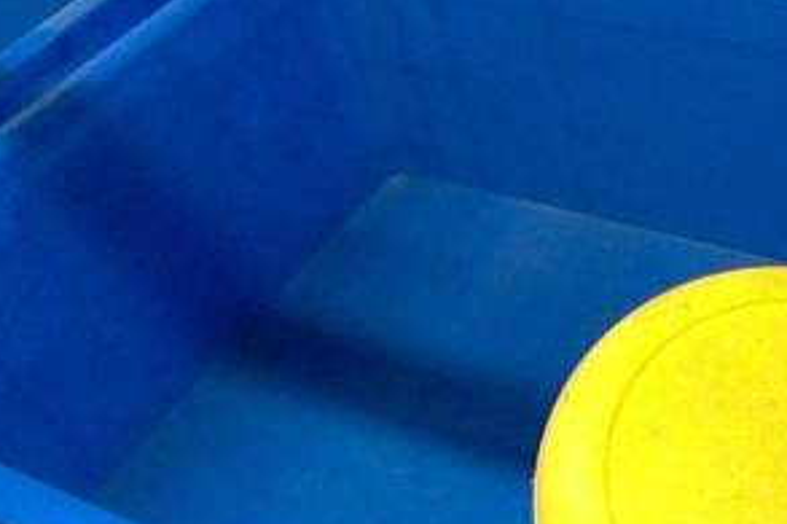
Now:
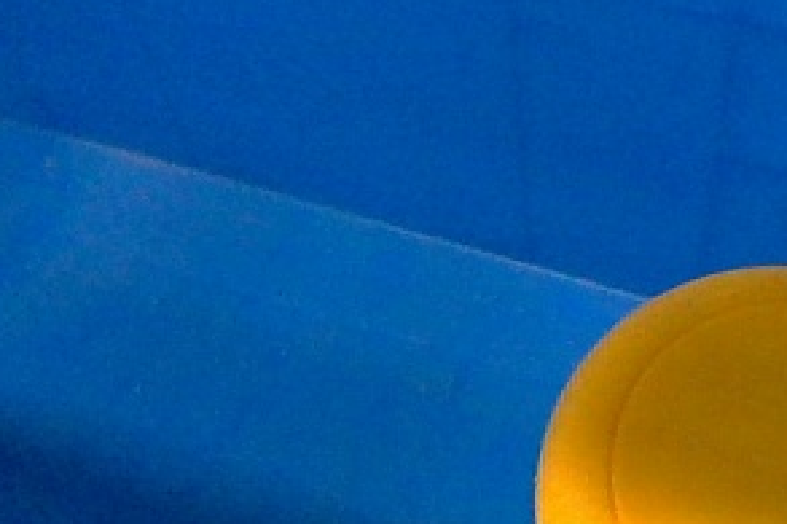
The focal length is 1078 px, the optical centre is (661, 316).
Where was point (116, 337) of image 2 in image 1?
[543, 322]
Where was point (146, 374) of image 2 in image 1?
[564, 346]
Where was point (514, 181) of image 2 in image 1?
out of view
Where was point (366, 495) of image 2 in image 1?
hidden
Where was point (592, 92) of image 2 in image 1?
out of view
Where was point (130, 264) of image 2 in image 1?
[547, 276]
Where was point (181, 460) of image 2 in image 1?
hidden
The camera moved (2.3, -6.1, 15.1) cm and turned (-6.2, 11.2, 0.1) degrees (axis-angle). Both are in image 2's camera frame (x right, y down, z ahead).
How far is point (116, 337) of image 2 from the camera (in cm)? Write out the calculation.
Same point in image 1: (543, 322)
Lens distortion: small
Corrected for the turn = (543, 322) rotated by (6.2, -11.2, -0.1) degrees = (321, 203)
Parallax in x = 321 - 116 = 205 px
Pixels from centre = 321 - 661 = -340 px
Depth = (focal length * move right - pixels from centre * move ahead) / parallax = (1078 * 2.3 - (-340) * 15.1) / 205 = (2479.4 - (-5134)) / 205 = 7613.4 / 205 = 37.1 cm
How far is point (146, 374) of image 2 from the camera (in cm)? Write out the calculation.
Same point in image 1: (564, 346)
Lens distortion: small
Corrected for the turn = (564, 346) rotated by (6.2, -11.2, -0.1) degrees = (344, 228)
Parallax in x = 344 - 146 = 198 px
Pixels from centre = 344 - 661 = -317 px
Depth = (focal length * move right - pixels from centre * move ahead) / parallax = (1078 * 2.3 - (-317) * 15.1) / 198 = (2479.4 - (-4786.7)) / 198 = 7266.1 / 198 = 36.7 cm
